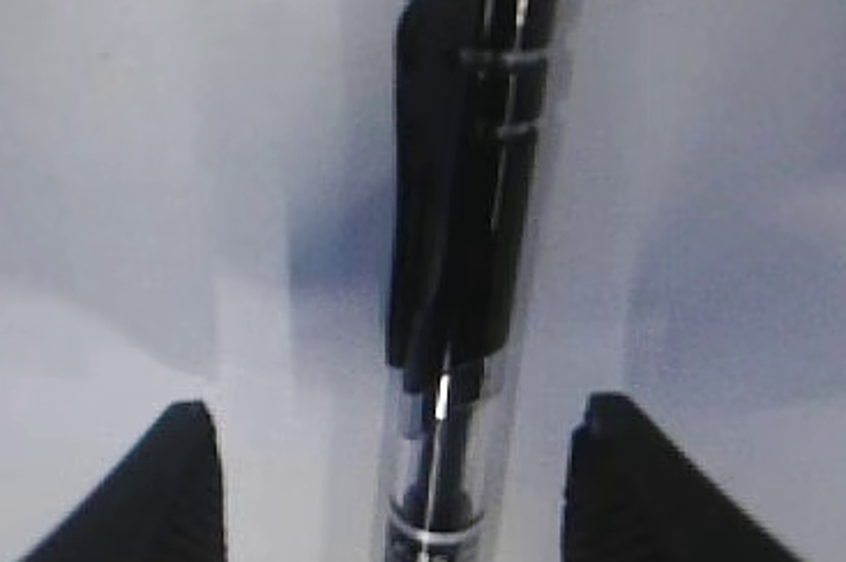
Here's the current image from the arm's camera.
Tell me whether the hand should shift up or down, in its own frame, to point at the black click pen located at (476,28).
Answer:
up
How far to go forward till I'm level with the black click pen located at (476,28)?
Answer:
8 millimetres
